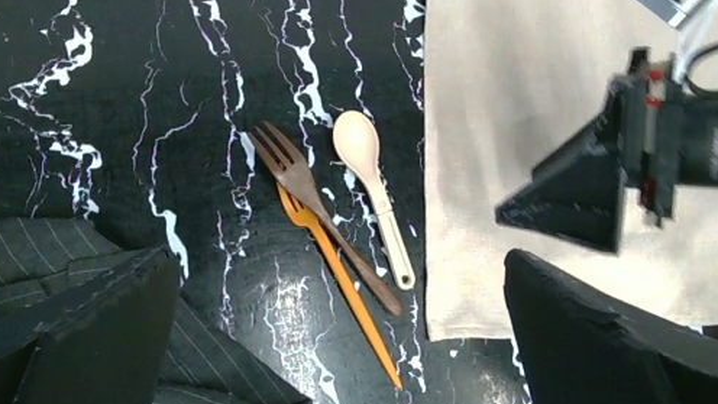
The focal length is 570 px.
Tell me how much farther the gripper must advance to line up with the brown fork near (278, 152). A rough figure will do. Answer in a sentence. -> In the pointing direction, the distance still to close between the jaws and the brown fork near (278, 152) is 18 centimeters.
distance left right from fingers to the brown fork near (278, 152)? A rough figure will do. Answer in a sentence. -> Centering the tool tip on the brown fork near (278, 152) calls for a sideways translation of 5 centimeters left.
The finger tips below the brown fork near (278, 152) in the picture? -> Yes.
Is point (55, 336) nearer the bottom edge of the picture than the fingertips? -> Yes.
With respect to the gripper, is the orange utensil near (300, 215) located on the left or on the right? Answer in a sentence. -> Horizontally, the orange utensil near (300, 215) is offset from the gripper to the left.
